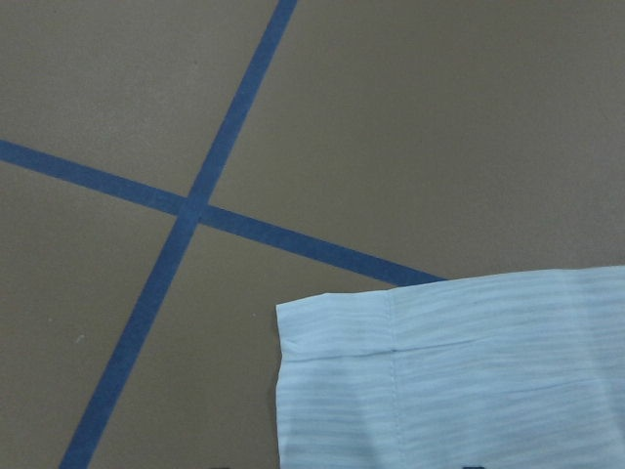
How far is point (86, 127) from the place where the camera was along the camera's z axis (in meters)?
0.22

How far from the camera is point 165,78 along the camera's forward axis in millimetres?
230

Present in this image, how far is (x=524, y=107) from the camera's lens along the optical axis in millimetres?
236

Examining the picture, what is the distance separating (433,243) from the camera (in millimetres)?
206

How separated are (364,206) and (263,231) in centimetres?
4.8

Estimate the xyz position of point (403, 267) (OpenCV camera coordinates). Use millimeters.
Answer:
(40, 13, 201)

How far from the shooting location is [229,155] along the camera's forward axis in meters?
0.22

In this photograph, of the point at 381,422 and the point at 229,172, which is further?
the point at 229,172

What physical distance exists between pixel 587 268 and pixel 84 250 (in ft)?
0.73

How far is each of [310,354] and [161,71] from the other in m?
0.16

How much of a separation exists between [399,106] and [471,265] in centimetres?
8.9

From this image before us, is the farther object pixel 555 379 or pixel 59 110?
pixel 59 110

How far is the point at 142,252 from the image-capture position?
0.20 metres

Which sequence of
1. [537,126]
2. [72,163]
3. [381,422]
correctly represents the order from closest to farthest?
[381,422], [72,163], [537,126]

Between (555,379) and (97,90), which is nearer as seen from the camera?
(555,379)

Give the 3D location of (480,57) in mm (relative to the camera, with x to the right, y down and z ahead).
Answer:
(91, -98, 246)

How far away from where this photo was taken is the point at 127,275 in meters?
0.19

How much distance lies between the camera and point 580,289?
200 millimetres

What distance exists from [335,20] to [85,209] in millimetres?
164

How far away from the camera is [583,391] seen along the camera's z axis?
0.603 feet

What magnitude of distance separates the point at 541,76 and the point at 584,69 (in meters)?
0.03

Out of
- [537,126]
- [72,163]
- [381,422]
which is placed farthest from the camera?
[537,126]

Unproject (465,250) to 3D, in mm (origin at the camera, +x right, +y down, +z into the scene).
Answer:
(69, 6, 205)
